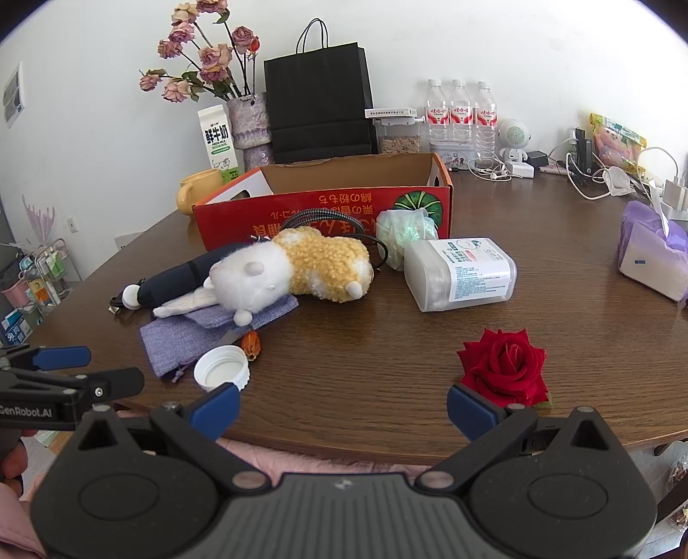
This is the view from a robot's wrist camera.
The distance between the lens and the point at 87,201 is 1.08 m.
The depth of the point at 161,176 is 0.95 m.
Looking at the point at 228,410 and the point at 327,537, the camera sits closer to the point at 327,537.
